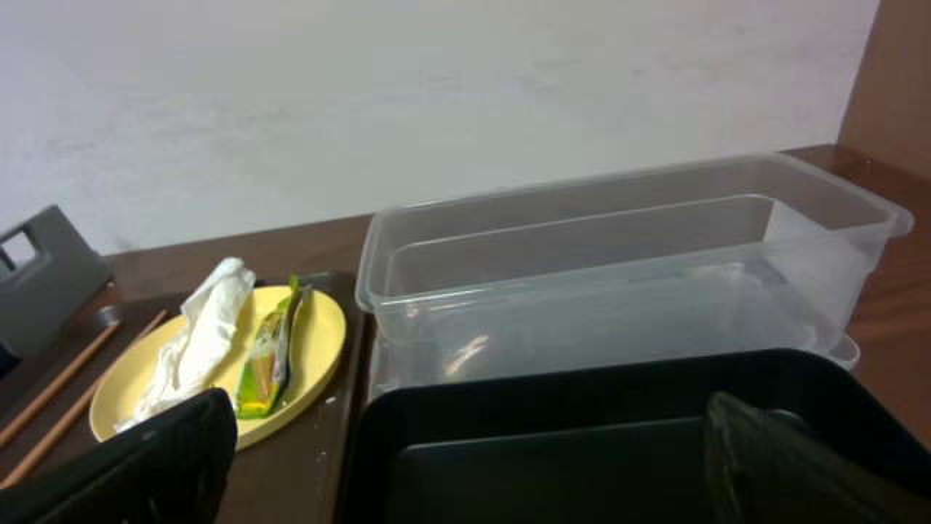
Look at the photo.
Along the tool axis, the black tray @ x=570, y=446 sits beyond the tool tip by 13 centimeters.
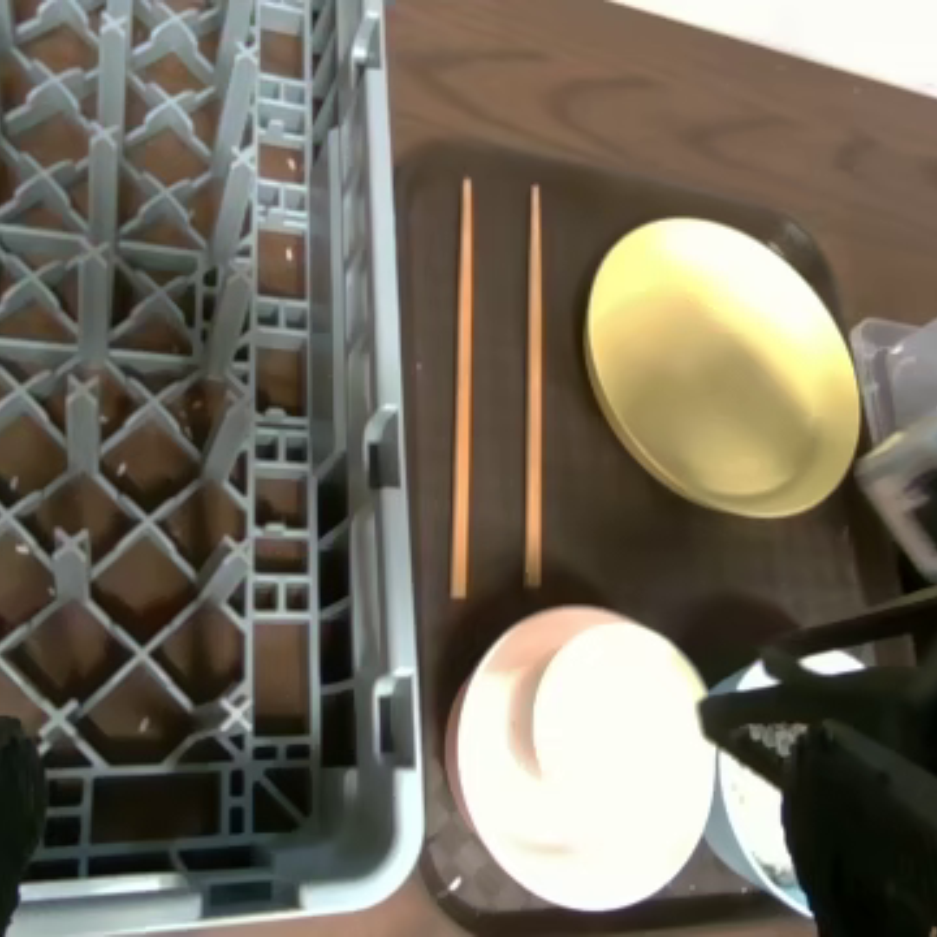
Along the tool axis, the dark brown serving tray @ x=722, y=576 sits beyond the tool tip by 31 centimeters.
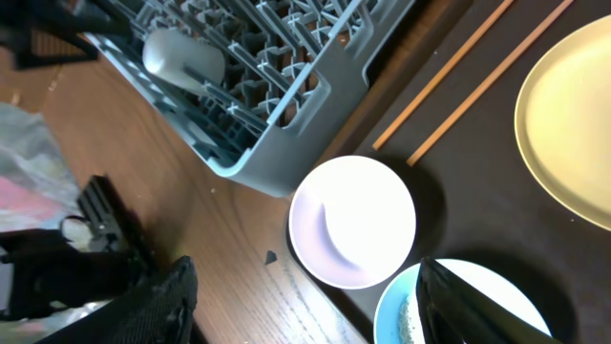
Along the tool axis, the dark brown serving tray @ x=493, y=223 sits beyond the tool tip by 16 centimeters.
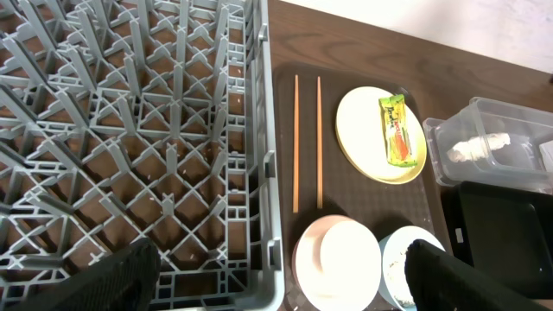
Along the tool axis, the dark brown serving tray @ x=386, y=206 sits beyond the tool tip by 30 centimeters.
